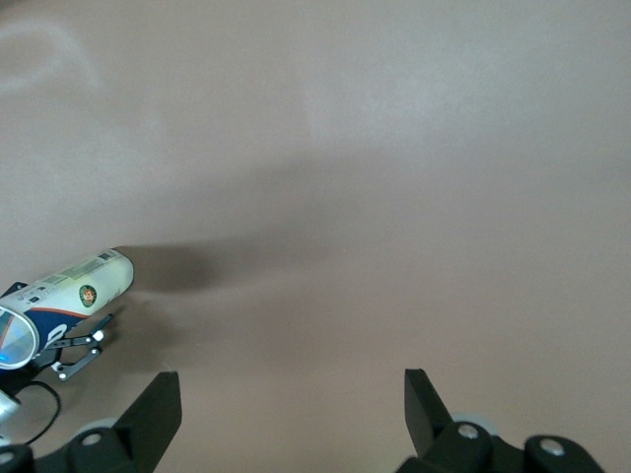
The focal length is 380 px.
1. How far in the gripper's pointing direction does the can lie beyond the fingertips (m)?
0.249 m
2. To center the gripper on the can, go left or right?
Left
